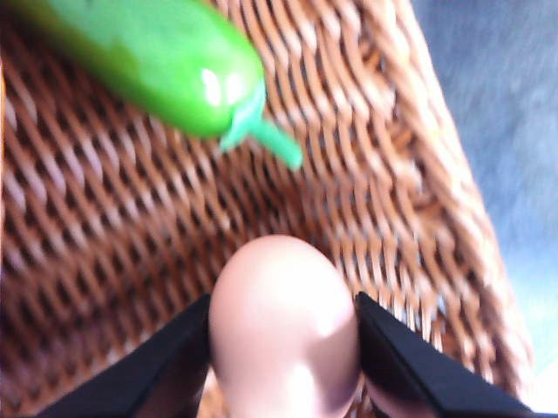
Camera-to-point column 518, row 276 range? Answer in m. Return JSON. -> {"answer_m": 0.211}
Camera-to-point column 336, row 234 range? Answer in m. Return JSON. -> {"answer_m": 0.131}
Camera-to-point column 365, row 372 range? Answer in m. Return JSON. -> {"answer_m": 0.110}
